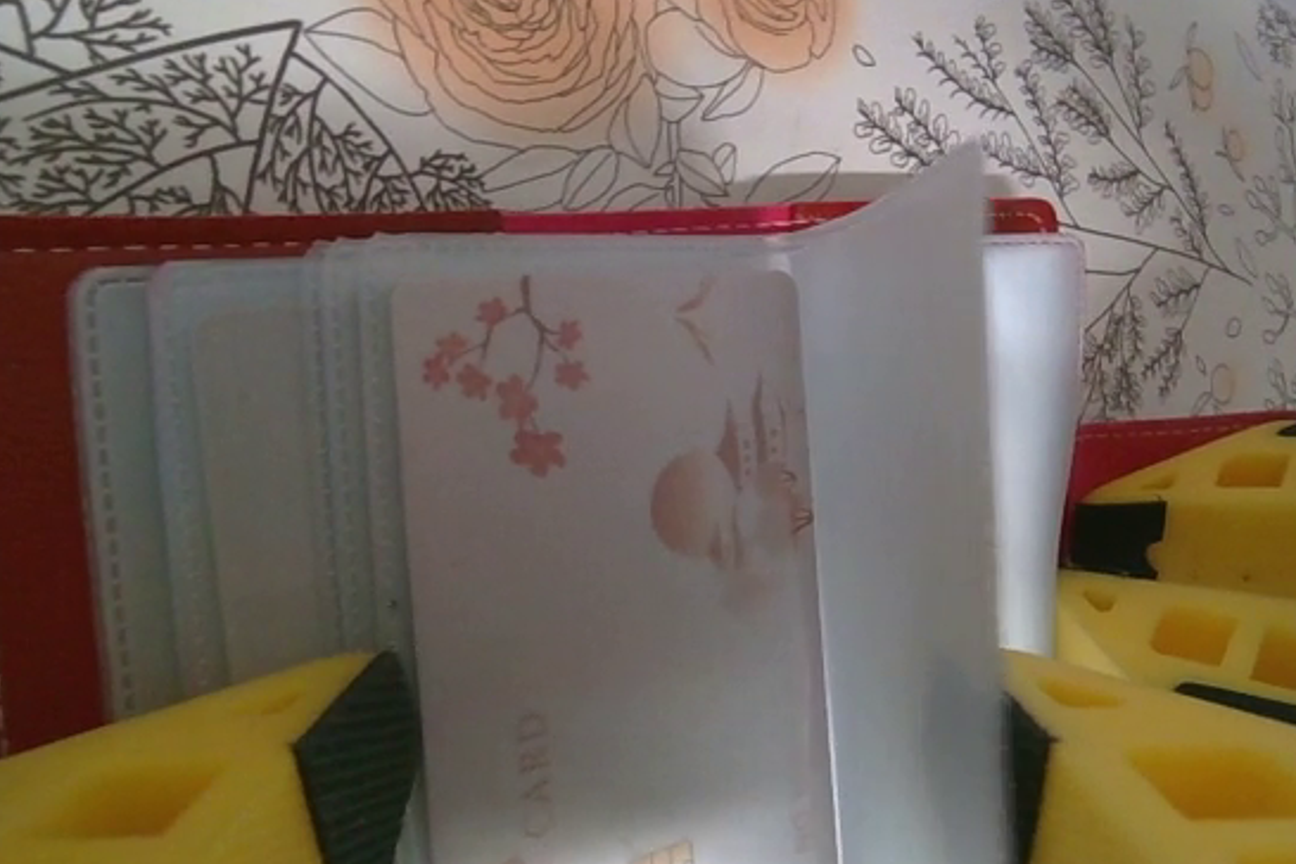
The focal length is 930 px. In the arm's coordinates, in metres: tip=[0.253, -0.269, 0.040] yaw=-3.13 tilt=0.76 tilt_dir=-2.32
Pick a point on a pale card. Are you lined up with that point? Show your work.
Pale card: at (604, 544)
Going straight down, the gripper lands at: (649, 683)
Error right in the image ≈ -0.006 m
Error up in the image ≈ 0.014 m
Image right, in the arm's axes = (cos(yaw), sin(yaw)) = (cos(-3.13), sin(-3.13)) = (-1.000, -0.012)
Image up, in the arm's axes = (-sin(yaw), cos(yaw)) = (0.012, -1.000)
Move = error right × image right + error up × image up = -0.006 × (-1.000, -0.012) + 0.014 × (0.012, -1.000) = (0.006, -0.014) m
Goal = tip + move = (0.253, -0.269) + (0.006, -0.014) = (0.259, -0.283) m
Length of the move = √(0.006² + (-0.014)²) = 0.015 m
Lined up (within 0.02 m)? 0.015 < 0.02, so yes
